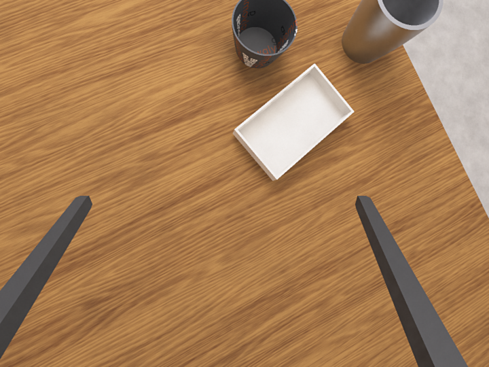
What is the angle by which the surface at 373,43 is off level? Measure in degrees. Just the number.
85
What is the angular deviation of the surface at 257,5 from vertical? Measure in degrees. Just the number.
10
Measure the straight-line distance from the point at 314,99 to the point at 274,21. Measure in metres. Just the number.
0.096
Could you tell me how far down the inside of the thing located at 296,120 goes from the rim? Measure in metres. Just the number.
0.017
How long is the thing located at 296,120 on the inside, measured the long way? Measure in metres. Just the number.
0.114
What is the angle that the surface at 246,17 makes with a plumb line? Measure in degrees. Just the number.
11
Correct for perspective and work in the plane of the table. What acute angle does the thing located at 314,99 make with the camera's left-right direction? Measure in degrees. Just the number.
41
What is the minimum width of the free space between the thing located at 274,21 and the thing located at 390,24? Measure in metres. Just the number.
0.065
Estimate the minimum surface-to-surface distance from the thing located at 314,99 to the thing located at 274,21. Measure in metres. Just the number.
0.030
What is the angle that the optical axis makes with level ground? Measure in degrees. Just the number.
81
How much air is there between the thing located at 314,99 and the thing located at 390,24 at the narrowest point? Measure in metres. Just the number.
0.047
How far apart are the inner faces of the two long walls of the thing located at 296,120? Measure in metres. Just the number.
0.065
